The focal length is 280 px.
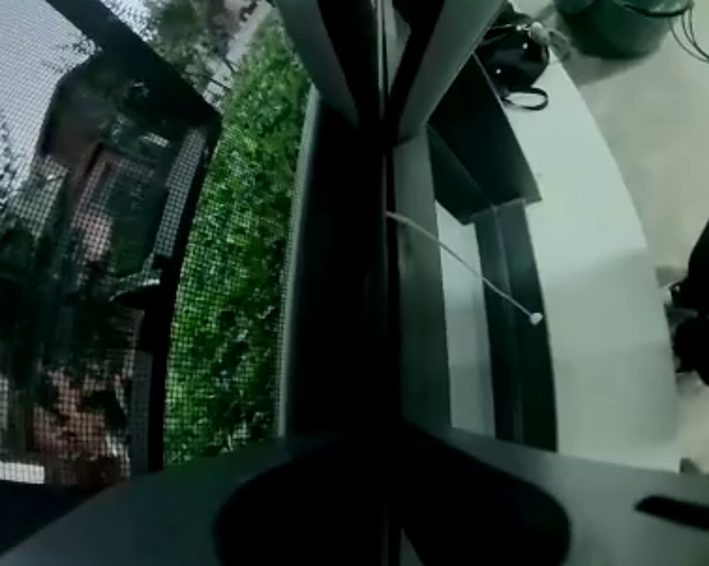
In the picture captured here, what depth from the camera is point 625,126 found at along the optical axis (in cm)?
73.4

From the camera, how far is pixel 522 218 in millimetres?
649

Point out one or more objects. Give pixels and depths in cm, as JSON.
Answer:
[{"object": "shared screen bar", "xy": [338, 265], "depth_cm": 13.0}]

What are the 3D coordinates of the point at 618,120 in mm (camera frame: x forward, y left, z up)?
(753, -1029, 649)

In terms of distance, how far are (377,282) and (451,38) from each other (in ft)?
0.369

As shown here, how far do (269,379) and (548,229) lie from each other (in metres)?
0.712

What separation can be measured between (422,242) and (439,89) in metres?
0.078

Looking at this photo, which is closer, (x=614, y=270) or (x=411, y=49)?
(x=411, y=49)

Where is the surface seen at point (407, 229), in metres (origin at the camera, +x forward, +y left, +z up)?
(0.141, -0.027, 0.027)

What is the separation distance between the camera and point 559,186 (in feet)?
1.982

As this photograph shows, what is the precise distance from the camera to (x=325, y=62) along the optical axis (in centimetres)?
10.9

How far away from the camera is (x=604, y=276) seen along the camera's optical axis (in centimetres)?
51.3

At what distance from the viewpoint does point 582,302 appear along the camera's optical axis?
53.8 cm

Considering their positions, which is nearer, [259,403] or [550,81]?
[259,403]

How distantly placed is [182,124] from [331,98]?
40.9 cm

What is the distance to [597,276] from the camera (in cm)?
52.4

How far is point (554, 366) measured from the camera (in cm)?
55.6

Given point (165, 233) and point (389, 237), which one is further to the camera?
point (165, 233)
